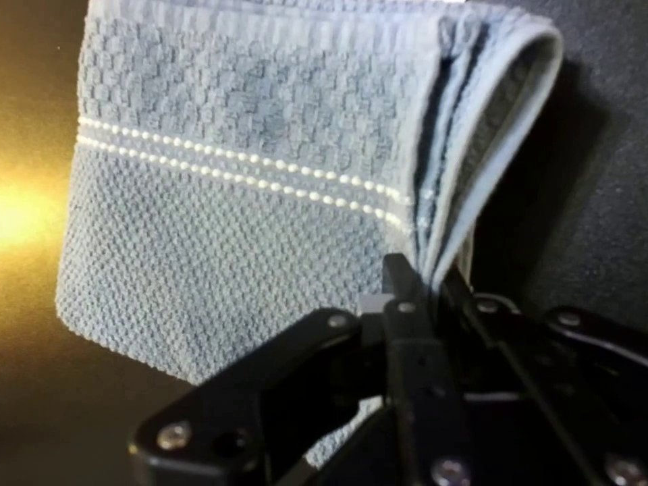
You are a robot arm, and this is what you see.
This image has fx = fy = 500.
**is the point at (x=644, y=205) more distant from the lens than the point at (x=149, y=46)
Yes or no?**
no

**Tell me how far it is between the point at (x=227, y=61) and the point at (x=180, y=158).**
0.047 m

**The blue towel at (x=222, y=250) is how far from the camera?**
0.213 m

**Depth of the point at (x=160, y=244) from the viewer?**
0.227 m

